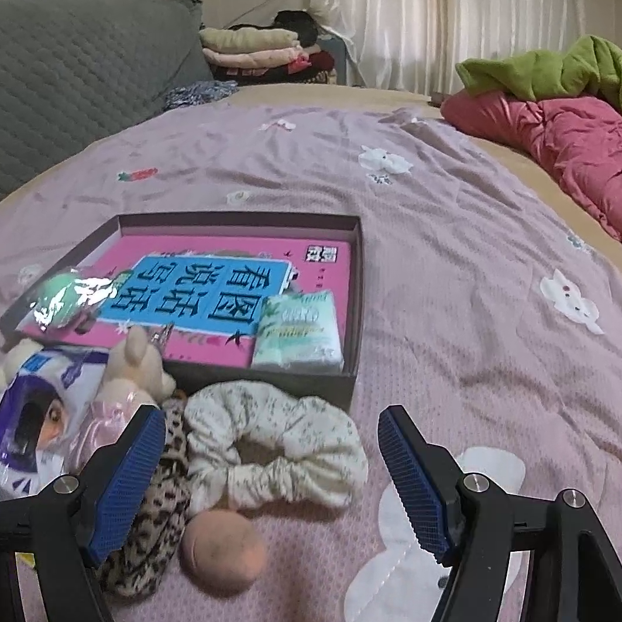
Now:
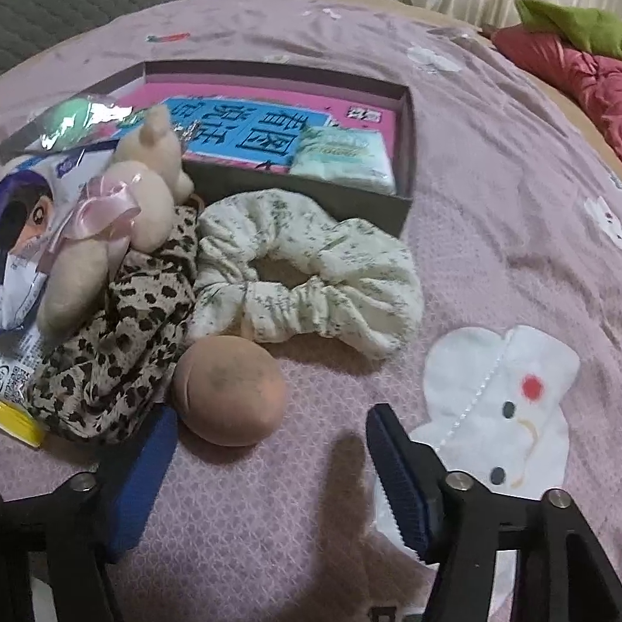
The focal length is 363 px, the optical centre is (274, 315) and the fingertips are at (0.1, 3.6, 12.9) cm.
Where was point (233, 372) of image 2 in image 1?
[224, 547]
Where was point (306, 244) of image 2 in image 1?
[271, 430]
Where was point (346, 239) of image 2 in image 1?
[303, 419]
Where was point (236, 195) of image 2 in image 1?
[211, 386]
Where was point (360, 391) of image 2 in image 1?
[327, 535]
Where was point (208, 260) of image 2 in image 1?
[196, 453]
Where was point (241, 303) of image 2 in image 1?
[225, 486]
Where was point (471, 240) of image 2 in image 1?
[423, 376]
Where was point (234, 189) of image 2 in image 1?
[210, 378]
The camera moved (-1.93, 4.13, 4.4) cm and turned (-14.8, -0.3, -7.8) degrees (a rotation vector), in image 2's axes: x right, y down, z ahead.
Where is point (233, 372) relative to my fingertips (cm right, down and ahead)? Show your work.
Match in image 1: (224, 547)
Lens distortion: too large to triangulate
Depth by eye ≈ 10.8 cm
Right of the camera = (x - centre x) * depth / focal length = (233 - 274) * 10.8 / 363 = -1.2 cm
Down from the camera = (y - centre y) * depth / focal length = (372 - 315) * 10.8 / 363 = 1.7 cm
Offset = (right, down, depth) - fingertips = (-1.2, 1.7, 10.8) - (0.1, 3.6, 12.9) = (-1.3, -1.9, -2.1) cm
Would the fingertips close on that exact spot? no
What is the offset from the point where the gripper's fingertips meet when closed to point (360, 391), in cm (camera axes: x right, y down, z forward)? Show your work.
Match in image 1: (327, 535)
Lens distortion: large, but it has little effect on this depth
Corrected for the turn = (327, 535) rotated by (14.8, 0.3, 7.8) degrees = (302, 427)
Shift in x = 302 - 360 = -58 px
Pixels from centre = 302 - 274 = 28 px
Depth = (focal length * move right - pixels from centre * move ahead) / shift = (363 * (-1.93) - 28 * 4.4) / (-58) = (-700.59 - 123.2) / (-58) = -823.79 / (-58) = 14.2 cm
Right of the camera ≈ 3.5 cm
Down from the camera ≈ 3.1 cm
Offset = (right, down, depth) - fingertips = (3.5, 3.1, 14.2) - (0.1, 3.6, 12.9) = (3.4, -0.5, 1.3) cm
Would the fingertips close on that exact spot? maybe
